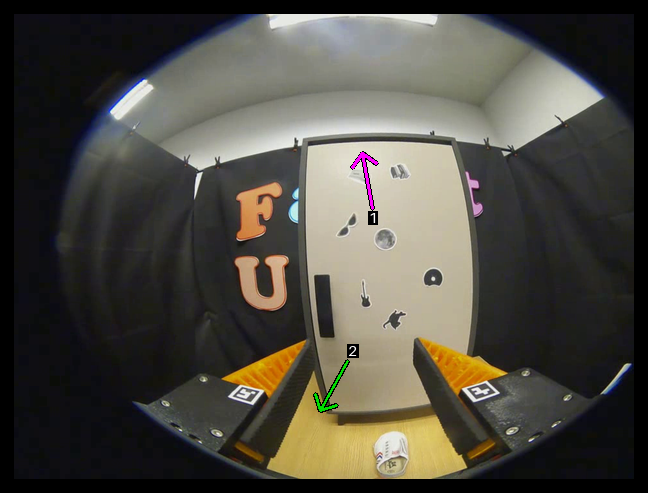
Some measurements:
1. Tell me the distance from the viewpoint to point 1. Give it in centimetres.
42.7
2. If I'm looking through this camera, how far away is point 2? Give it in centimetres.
50.9
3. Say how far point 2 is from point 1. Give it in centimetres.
88.1
